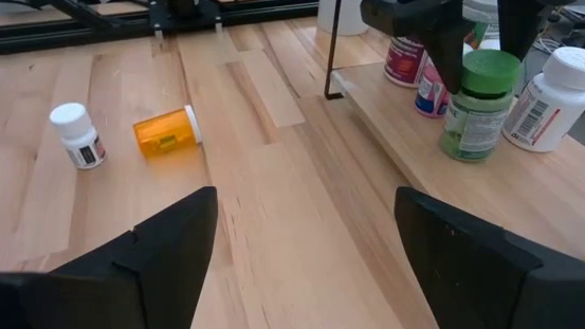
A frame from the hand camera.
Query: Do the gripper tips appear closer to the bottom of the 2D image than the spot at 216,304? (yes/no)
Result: no
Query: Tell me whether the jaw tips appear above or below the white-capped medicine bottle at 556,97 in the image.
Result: below
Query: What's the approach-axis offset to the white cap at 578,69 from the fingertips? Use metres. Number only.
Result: 0.196
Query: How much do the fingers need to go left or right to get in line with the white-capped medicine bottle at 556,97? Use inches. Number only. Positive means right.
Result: 9.4
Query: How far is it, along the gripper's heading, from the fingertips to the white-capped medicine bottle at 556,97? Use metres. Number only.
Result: 0.204
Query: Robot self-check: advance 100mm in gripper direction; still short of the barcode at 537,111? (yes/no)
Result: yes
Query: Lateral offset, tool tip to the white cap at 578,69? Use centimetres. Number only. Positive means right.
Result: 24.2
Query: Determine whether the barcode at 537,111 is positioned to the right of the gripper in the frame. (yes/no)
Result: yes
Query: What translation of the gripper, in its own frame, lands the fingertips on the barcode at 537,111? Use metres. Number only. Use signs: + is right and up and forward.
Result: (0.233, -0.032, 0.215)
